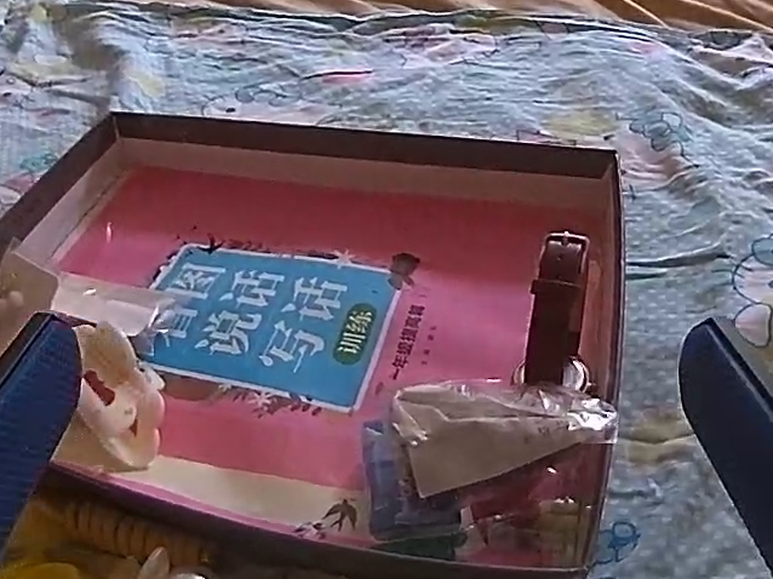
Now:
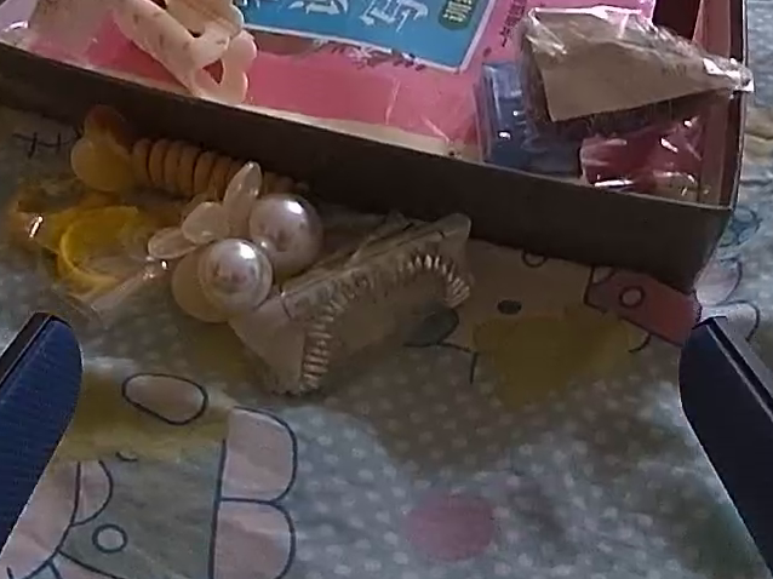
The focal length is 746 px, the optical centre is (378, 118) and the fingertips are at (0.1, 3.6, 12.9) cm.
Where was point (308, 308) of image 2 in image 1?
out of view
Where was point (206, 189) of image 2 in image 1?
[128, 552]
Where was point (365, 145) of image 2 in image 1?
[254, 529]
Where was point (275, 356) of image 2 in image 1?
out of view
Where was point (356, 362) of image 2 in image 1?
out of view
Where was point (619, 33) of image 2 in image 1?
[481, 409]
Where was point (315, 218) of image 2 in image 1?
out of view
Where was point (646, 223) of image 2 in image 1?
out of view
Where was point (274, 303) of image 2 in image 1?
out of view
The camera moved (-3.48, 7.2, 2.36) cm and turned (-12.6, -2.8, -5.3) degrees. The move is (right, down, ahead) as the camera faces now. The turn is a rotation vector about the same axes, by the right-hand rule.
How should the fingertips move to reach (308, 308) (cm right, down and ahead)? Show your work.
In image 1: out of view, so can't triangulate
Estimated depth: about 19.4 cm
Right of the camera: about -1.9 cm
Down from the camera: about 5.1 cm
Offset = (right, down, depth) - fingertips = (-1.9, 5.1, 19.4) - (0.1, 3.6, 12.9) = (-2.0, 1.5, 6.5) cm
If I closed now, would that point be between the fingertips? no
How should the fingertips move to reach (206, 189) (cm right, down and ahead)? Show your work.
In image 1: (128, 552)
Lens distortion: too large to triangulate
Estimated depth: about 23.5 cm
Right of the camera = (x - centre x) * depth / focal length = (206 - 378) * 23.5 / 746 = -5.4 cm
Down from the camera = (y - centre y) * depth / focal length = (189 - 118) * 23.5 / 746 = 2.2 cm
Offset = (right, down, depth) - fingertips = (-5.4, 2.2, 23.5) - (0.1, 3.6, 12.9) = (-5.5, -1.4, 10.6) cm
If I closed now, would that point be between the fingertips? no
